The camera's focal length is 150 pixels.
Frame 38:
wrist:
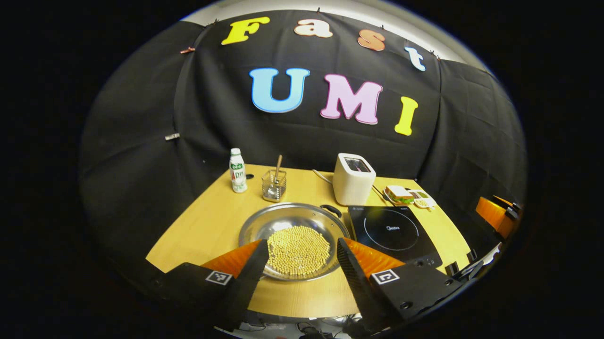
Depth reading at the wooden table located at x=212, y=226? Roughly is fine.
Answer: 39 cm.
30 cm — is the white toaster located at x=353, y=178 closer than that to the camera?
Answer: No.
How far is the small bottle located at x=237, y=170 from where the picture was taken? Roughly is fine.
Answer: 55 cm.
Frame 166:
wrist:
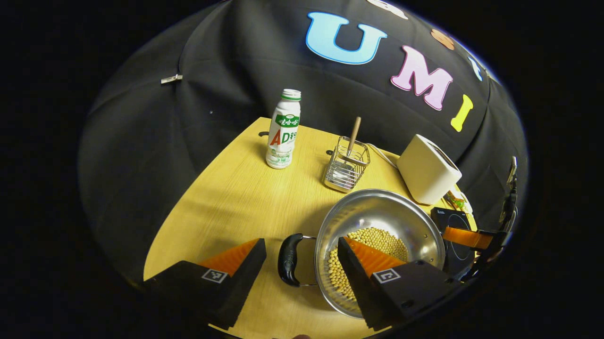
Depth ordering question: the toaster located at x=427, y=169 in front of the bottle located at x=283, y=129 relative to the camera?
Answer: No.
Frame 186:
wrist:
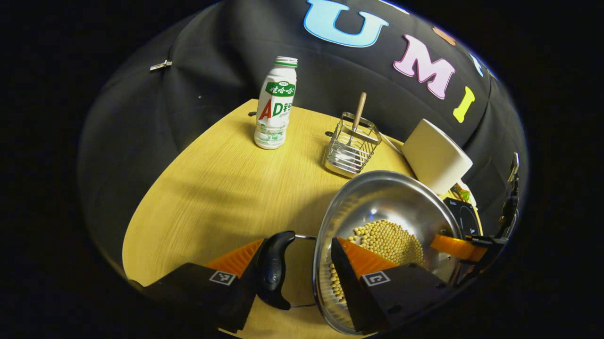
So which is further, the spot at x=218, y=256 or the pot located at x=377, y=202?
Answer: The pot located at x=377, y=202.
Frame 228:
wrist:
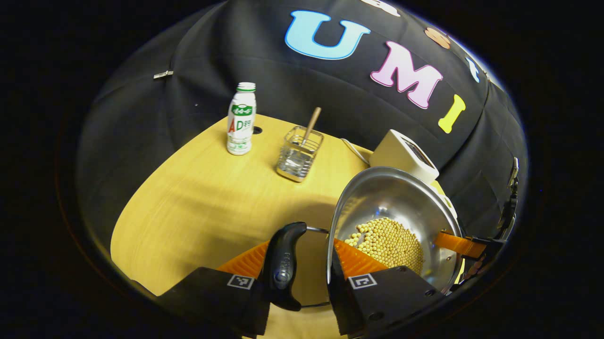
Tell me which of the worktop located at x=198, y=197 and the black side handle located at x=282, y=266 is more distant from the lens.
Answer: The worktop.
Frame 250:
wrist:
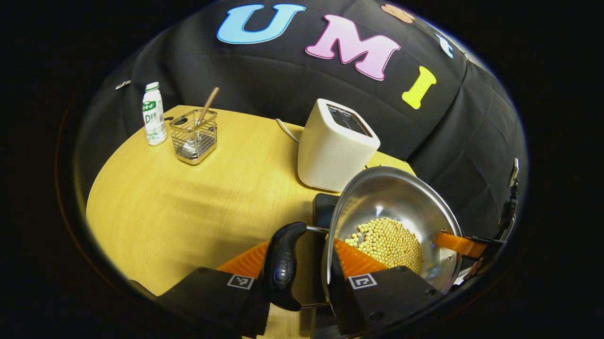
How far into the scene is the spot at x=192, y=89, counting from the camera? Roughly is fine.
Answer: 41 cm.
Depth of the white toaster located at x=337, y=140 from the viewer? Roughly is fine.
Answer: 25 cm.
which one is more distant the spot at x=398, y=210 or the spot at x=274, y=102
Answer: The spot at x=274, y=102.
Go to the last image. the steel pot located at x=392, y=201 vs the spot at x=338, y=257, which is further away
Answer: The steel pot located at x=392, y=201.
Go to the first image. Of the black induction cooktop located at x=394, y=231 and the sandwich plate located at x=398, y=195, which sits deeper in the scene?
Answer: The sandwich plate.
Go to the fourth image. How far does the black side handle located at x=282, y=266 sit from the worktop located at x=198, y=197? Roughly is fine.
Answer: 23 cm.
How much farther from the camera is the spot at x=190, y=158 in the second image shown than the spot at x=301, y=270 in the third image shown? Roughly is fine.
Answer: 39 cm.
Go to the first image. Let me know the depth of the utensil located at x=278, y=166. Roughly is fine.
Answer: 61 cm.
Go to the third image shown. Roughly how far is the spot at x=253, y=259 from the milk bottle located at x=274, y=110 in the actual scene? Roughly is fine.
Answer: 22 cm.
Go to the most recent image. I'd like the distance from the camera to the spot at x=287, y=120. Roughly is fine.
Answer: 65 cm.
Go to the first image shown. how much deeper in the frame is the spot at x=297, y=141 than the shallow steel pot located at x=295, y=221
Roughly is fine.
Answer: 43 cm.
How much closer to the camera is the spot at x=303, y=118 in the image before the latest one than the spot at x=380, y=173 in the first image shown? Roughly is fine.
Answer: 35 cm.
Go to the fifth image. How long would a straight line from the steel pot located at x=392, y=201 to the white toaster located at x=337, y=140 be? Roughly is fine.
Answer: 15 cm.
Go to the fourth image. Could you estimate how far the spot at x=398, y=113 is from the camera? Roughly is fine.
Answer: 59 cm.
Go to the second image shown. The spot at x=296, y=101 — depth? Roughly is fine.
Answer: 25 cm.
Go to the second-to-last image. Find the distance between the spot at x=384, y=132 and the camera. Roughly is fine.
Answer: 68 cm.
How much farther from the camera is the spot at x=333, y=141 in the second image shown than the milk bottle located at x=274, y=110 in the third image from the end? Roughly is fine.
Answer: 32 cm.
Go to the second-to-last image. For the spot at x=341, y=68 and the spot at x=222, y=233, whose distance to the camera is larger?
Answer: The spot at x=341, y=68.
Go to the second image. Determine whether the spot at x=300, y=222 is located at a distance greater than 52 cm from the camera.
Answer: No.
